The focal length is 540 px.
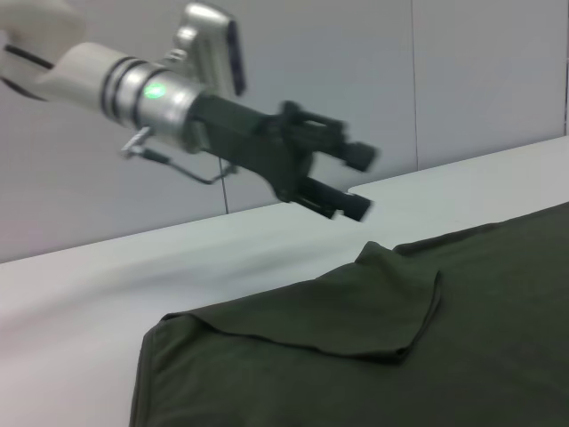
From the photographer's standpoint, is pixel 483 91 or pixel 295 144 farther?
pixel 483 91

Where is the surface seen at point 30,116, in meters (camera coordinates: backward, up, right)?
(-0.708, 0.129, -0.338)

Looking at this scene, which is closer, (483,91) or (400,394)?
(400,394)

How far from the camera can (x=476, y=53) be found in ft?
3.358

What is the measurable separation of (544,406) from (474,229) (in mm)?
355

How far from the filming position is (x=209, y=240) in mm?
730

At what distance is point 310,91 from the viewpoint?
2.910ft

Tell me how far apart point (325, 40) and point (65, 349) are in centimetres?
62.4

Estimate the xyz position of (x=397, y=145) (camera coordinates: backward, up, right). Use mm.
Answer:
(-996, 128, 199)

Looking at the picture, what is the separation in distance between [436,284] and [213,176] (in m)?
0.443

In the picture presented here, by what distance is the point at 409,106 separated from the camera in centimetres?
98.8

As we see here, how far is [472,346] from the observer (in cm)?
38.6

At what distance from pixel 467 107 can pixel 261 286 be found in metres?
0.673

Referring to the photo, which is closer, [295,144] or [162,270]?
[295,144]

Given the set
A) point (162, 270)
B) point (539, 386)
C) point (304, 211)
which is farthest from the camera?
point (304, 211)

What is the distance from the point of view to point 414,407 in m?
0.324

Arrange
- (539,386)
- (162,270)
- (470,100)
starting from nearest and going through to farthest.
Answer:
(539,386), (162,270), (470,100)

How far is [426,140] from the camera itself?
102.4 centimetres

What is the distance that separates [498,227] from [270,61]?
42.5cm

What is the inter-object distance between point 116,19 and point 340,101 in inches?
14.76

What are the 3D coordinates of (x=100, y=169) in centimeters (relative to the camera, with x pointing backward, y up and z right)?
(-76.2, 6.4, -26.6)

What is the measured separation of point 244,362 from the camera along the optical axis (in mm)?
406

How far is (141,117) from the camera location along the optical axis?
1.544ft
